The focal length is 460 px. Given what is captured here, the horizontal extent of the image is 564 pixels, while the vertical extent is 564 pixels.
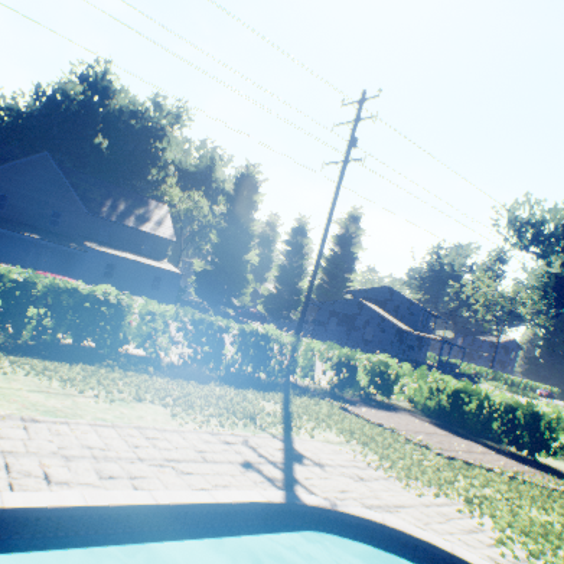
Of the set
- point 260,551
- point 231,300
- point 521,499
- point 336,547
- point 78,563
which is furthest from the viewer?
point 231,300

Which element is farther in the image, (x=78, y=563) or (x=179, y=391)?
(x=179, y=391)

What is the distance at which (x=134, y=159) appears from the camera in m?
57.5

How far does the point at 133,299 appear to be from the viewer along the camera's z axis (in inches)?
496

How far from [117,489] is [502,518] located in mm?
6921

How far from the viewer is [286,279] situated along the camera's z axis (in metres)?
63.1

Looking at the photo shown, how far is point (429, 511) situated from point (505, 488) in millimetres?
4166

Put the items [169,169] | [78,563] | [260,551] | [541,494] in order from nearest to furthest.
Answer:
[78,563], [260,551], [541,494], [169,169]

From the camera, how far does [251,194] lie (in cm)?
4606

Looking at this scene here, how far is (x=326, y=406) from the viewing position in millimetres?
14722

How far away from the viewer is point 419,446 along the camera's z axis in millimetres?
12905

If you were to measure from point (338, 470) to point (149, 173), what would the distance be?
2373 inches

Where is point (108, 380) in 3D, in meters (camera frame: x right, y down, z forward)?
(-3.92, 2.21, 9.94)

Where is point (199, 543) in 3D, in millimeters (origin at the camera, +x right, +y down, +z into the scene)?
(-1055, 3280, 5652)

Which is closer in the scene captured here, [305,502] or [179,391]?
[305,502]

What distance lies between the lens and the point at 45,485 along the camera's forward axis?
4811mm

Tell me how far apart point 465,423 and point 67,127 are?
58.8 metres

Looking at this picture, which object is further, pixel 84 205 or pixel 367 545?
pixel 84 205

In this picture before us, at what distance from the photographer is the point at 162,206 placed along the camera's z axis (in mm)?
55223

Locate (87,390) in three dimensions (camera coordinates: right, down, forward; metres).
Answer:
(-3.86, 2.13, 8.67)

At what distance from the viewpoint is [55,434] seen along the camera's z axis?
20.4 ft

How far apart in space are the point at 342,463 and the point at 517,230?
27049mm

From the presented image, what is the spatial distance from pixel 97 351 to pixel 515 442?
46.7 ft
